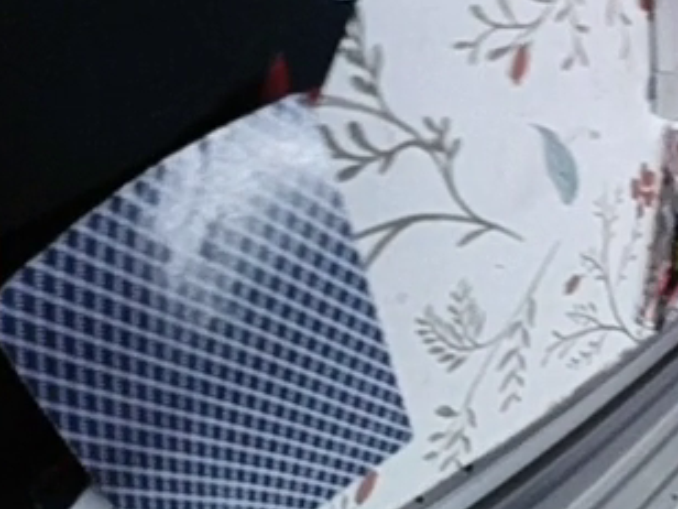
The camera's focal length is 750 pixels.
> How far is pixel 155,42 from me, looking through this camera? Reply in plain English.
10.5 cm from the camera.
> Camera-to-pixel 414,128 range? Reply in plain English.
15.0 cm, roughly.
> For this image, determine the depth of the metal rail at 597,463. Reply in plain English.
Its depth is about 25.6 cm.
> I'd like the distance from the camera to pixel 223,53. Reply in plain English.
It's 11.3 cm away.
